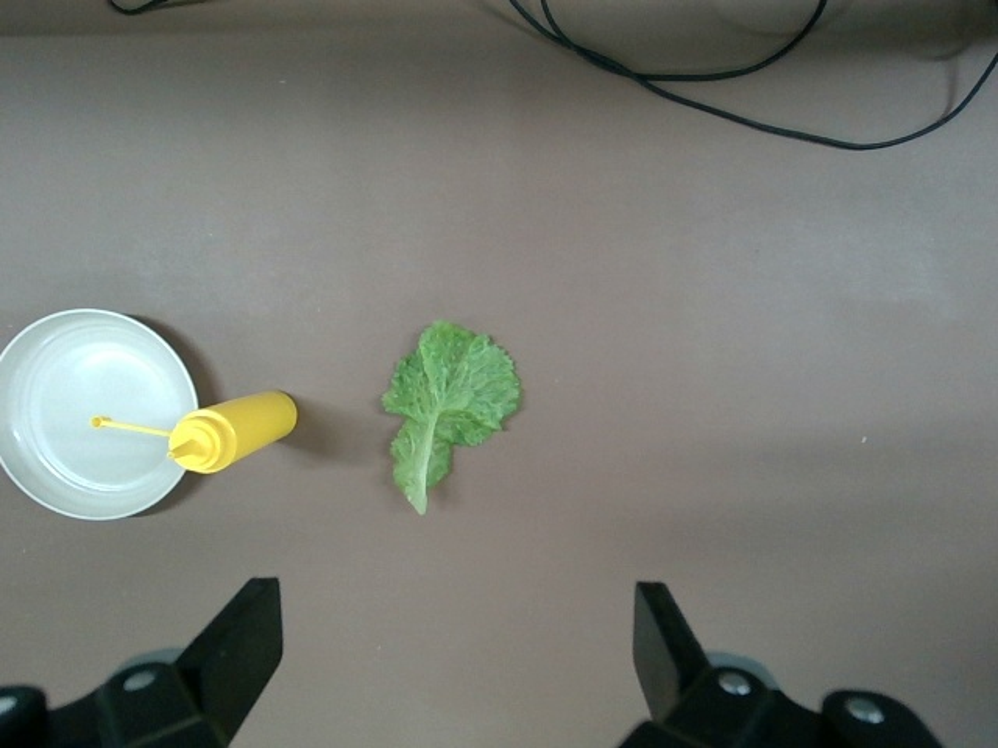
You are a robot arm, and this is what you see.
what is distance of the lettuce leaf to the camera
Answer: about 0.558 m
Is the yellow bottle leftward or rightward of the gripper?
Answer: left
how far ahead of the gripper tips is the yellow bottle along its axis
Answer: about 0.266 m
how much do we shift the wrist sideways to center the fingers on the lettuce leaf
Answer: left by 0.029 m
